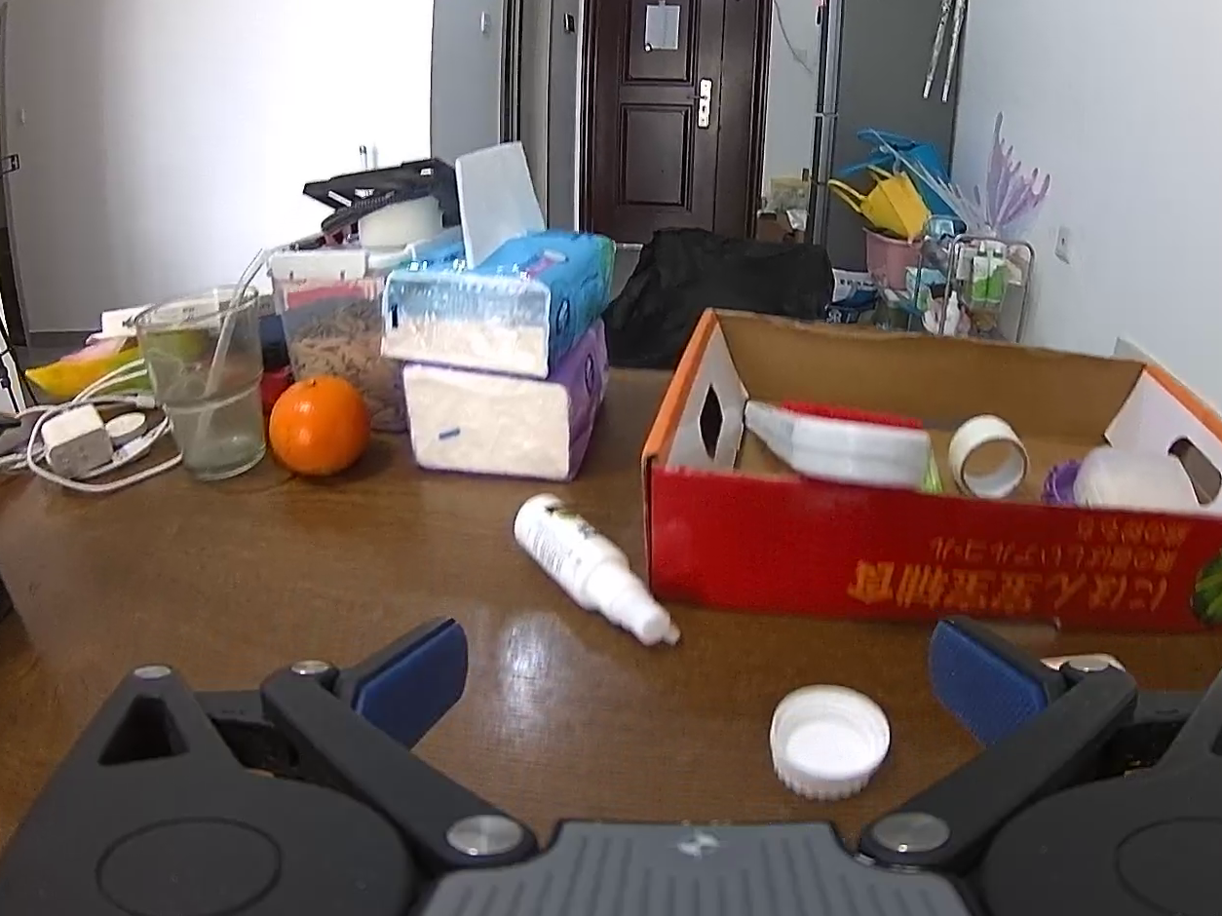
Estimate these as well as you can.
The width of the white spray bottle seen at column 593, row 569 is 3.0 cm.
Along the camera's viewing axis, the white container seen at column 1133, row 478 is 33.2 cm out.
The red-and-white brush seen at column 840, row 436 and the white spray bottle seen at column 593, row 569 differ in depth, and the closer of them is the red-and-white brush.
Between the tape roll seen at column 988, row 457 and the white bottle cap seen at column 829, row 743, the nearer to the camera turns out to be the white bottle cap.
From where the picture was taken, the red cardboard box seen at column 977, row 573 is about 29.7 cm away.
